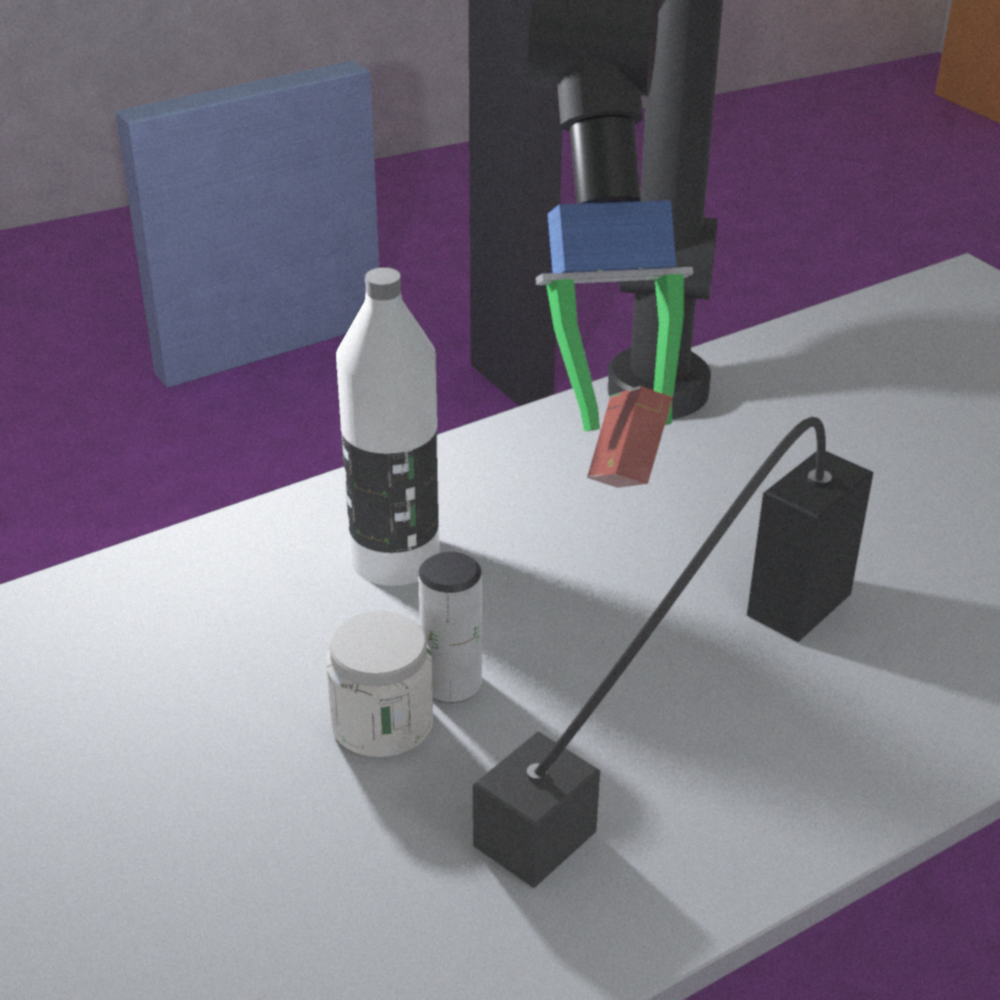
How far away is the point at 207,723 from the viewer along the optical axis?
1.325 m

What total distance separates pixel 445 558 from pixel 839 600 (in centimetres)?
40.0

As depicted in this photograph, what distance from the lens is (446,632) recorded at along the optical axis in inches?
50.92

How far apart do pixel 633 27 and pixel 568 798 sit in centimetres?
59.9

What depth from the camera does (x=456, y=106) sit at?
3.927 m

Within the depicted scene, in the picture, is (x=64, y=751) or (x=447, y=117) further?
(x=447, y=117)

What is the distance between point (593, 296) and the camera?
3.336 m

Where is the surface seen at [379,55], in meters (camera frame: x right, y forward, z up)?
(-0.295, 3.756, 1.088)

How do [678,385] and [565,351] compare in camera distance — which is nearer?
[565,351]

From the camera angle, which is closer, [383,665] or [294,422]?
[383,665]

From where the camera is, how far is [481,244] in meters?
2.897

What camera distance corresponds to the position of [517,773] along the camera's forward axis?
118.0 cm

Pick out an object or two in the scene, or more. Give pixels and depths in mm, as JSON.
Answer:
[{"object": "box", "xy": [629, 437], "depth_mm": 1201}, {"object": "bottle", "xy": [389, 436], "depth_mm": 1373}]

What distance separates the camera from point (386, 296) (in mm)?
1322

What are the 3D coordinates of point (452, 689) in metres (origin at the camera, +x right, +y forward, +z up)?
(-0.041, 1.332, -0.165)

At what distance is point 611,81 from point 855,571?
0.525 metres

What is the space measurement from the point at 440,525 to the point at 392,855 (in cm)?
42.8

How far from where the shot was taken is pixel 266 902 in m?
1.172
